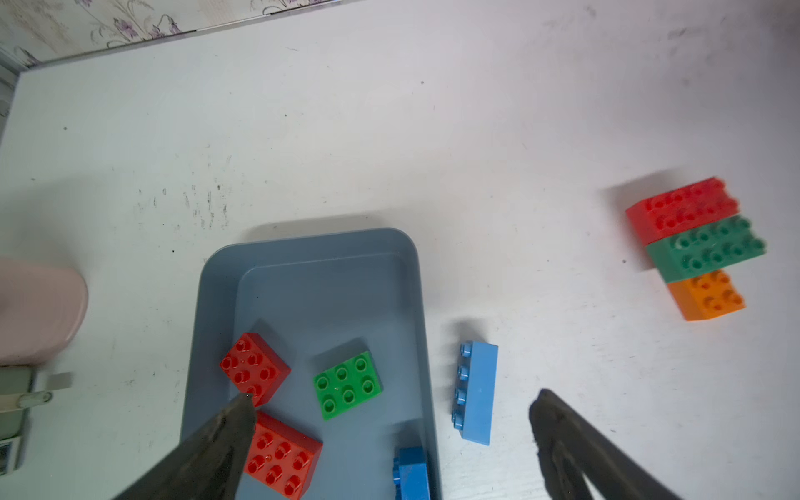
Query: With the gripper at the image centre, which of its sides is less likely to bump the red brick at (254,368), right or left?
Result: Right.
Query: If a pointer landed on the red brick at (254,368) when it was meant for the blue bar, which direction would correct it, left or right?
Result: Right.
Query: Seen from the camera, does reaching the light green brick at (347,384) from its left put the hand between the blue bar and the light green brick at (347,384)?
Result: No.
